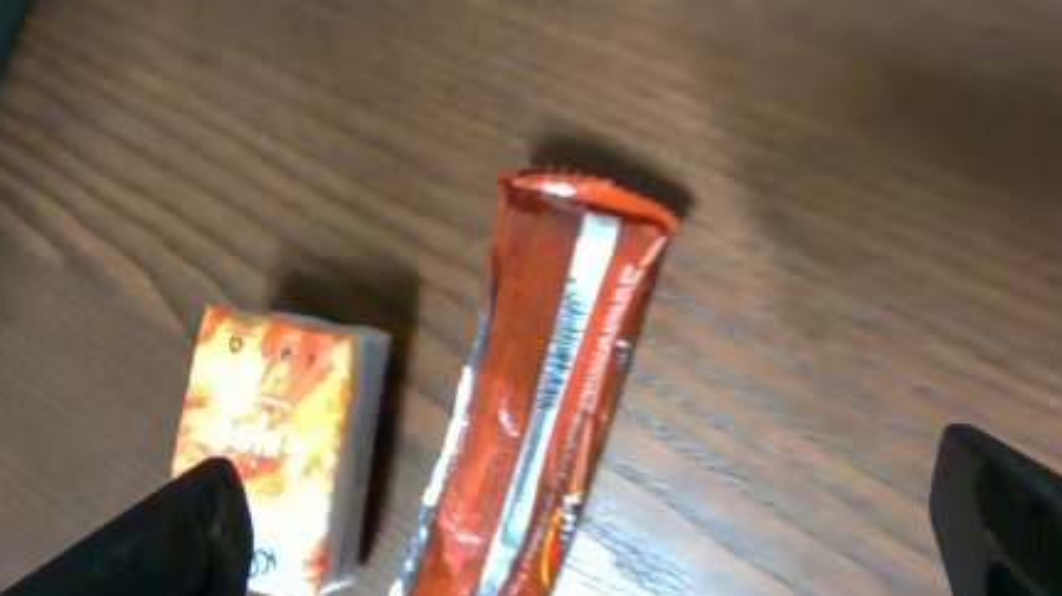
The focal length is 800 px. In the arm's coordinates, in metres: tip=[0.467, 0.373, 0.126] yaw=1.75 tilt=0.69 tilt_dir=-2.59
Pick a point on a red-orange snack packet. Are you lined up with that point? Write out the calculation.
Red-orange snack packet: at (585, 230)
Where the gripper would land if lowered straight down: (706, 449)
Offset right in the image ≈ -0.027 m
Offset up in the image ≈ 0.057 m
Image right, in the arm's axes = (cos(yaw), sin(yaw)) = (cos(1.75), sin(1.75)) = (-0.178, 0.984)
Image up, in the arm's axes = (-sin(yaw), cos(yaw)) = (-0.984, -0.178)
Move = offset right × image right + offset up × image up = -0.027 × (-0.178, 0.984) + 0.057 × (-0.984, -0.178) = (-0.051, -0.037) m
Target = tip + move = (0.467, 0.373) + (-0.051, -0.037) = (0.416, 0.336) m
Length of the move = √((-0.051)² + (-0.037)²) = 0.063 m
Lined up (within 0.02 m)? 0.063 ≥ 0.02, so no
